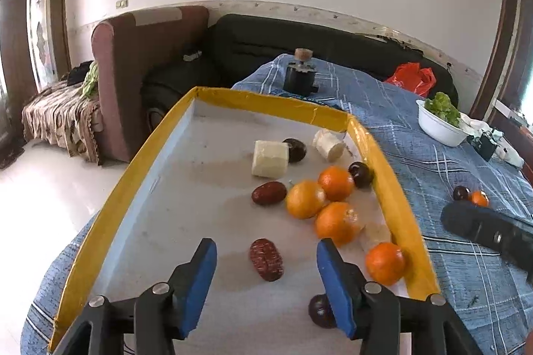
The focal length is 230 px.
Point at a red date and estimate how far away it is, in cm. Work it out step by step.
Pixel: (267, 259)
Endpoints: (256, 239), (276, 280)
Apparent size = sqrt((276 - 256)**2 + (280 - 239)**2) = 46 px
Actual size ~ 3.2 cm
Depth = focal length * actual size / apparent size = 230 * 3.2 / 46 = 16.0 cm
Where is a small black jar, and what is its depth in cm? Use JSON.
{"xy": [299, 75], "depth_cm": 40.4}
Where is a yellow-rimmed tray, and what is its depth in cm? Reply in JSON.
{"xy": [396, 189], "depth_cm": 19.8}
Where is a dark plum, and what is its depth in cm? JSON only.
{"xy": [460, 193], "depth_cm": 25.1}
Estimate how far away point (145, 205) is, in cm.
17.9
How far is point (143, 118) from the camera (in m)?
1.233
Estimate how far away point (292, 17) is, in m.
1.378
